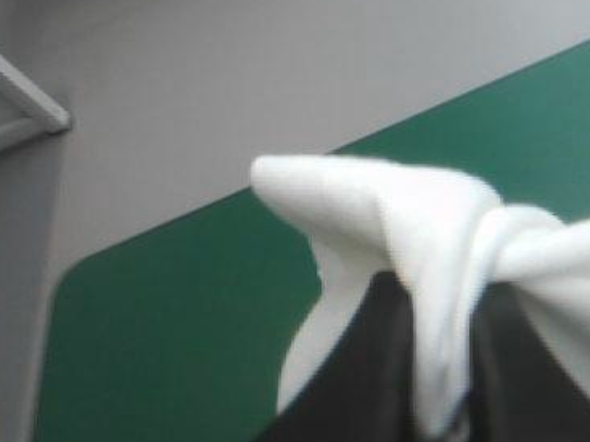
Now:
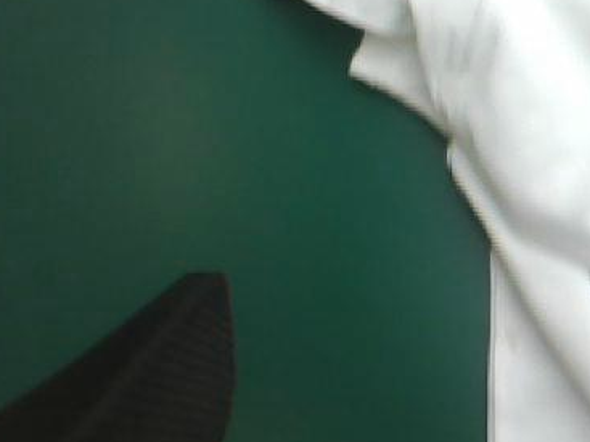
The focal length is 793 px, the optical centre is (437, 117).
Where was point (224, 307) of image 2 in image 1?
on the gripper
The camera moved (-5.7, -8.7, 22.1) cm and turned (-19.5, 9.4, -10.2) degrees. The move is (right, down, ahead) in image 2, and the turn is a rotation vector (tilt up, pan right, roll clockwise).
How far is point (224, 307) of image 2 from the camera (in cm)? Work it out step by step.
Match in image 1: it moves with the camera, so can't triangulate
Estimated depth ≈ 11.5 cm
